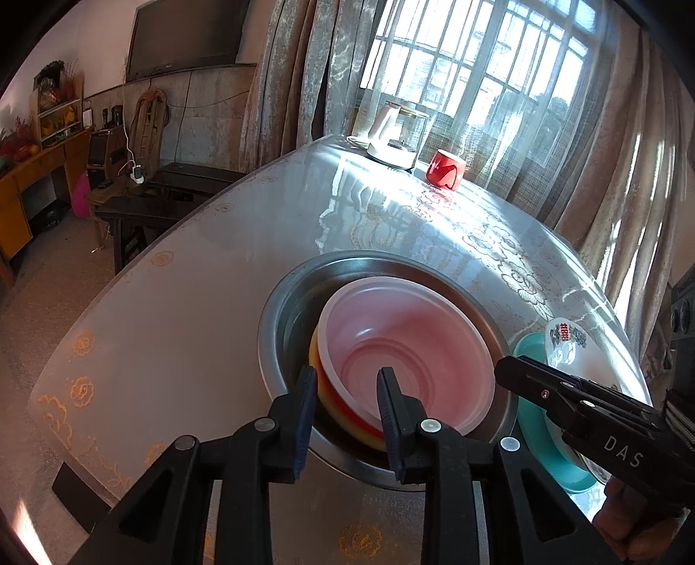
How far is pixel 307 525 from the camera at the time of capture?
0.378 ft

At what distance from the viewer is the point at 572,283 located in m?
0.463

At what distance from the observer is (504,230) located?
518 mm

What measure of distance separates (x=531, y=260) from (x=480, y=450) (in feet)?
1.757

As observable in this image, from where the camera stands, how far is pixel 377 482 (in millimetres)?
96

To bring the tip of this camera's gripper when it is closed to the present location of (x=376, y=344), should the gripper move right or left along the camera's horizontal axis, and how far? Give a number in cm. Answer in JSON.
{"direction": "right", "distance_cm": 2.3}

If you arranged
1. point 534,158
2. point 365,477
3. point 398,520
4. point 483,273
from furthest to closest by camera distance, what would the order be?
point 534,158 → point 483,273 → point 398,520 → point 365,477

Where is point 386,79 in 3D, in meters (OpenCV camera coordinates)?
(0.165, -0.906, 0.784)

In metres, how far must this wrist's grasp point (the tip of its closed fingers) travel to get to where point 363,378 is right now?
0.056

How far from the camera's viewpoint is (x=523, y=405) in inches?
7.35

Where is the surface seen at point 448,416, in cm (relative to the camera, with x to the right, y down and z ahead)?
(6.6, 7.2, 15.2)

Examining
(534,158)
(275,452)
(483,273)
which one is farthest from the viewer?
(534,158)

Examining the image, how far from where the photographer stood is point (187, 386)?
0.509ft

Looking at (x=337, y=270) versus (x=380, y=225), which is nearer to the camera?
(x=337, y=270)

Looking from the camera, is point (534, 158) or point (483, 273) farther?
point (534, 158)

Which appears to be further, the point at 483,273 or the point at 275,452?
the point at 483,273

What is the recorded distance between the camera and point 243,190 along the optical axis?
35.7 centimetres

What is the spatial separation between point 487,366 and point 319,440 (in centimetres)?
11.5

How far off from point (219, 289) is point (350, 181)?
0.350 metres

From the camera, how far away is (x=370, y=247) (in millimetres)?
319

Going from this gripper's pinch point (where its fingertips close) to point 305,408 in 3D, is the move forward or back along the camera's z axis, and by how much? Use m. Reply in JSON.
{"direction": "back", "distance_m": 0.039}

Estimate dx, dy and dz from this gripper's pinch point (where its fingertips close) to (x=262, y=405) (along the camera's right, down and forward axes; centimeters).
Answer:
(-5.5, 3.3, 3.2)

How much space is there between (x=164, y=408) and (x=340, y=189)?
407 mm

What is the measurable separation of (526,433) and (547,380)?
0.104 m

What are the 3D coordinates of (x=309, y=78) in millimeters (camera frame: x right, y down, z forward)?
(-134, -827, 713)

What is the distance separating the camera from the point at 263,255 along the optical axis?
264 millimetres

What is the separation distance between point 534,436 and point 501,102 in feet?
3.994
